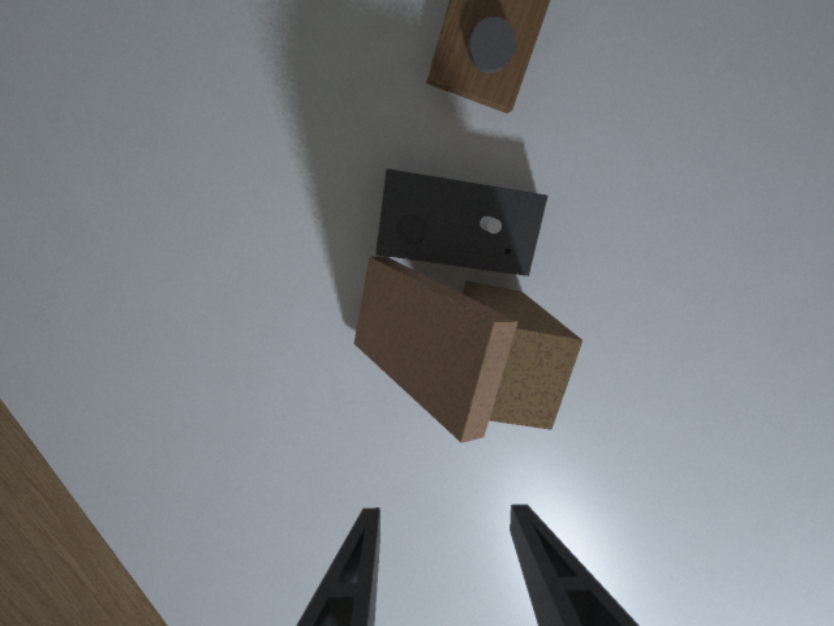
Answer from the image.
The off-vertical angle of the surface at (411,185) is 90 degrees.
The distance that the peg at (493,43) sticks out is 1 cm.
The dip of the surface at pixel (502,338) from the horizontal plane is 30 degrees.
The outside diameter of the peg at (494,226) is 1 cm.
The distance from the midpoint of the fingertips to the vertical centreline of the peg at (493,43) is 19 cm.
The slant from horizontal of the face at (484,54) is 0 degrees.
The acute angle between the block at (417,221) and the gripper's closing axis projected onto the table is 9 degrees.
